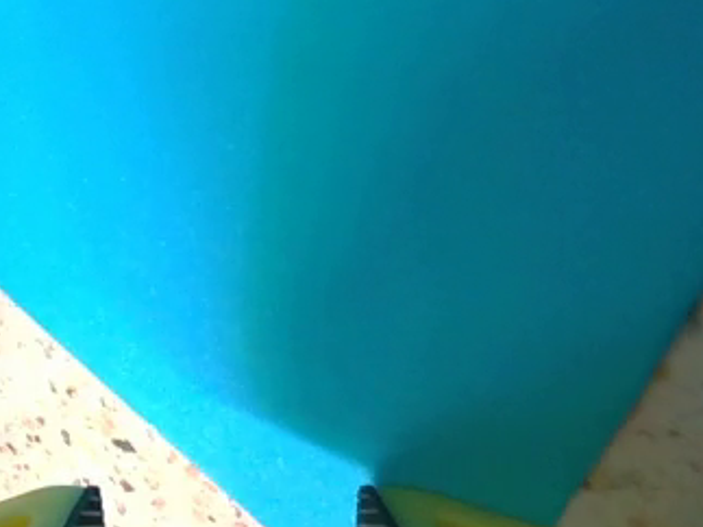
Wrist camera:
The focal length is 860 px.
What's the camera depth reading for the spot at x=275, y=395? Use a full sentence. -> Relative to the camera, the spot at x=275, y=395 sits at a depth of 3.9 in.
At what distance from the camera does the spot at x=242, y=125 appear? Use a full sentence. -> Looking through the camera, the spot at x=242, y=125 is about 3.2 in away.
Between the spot at x=242, y=125 and the spot at x=486, y=129, what's the distance? Use a full sentence. -> The estimated distance from the spot at x=486, y=129 to the spot at x=242, y=125 is 1.0 in.
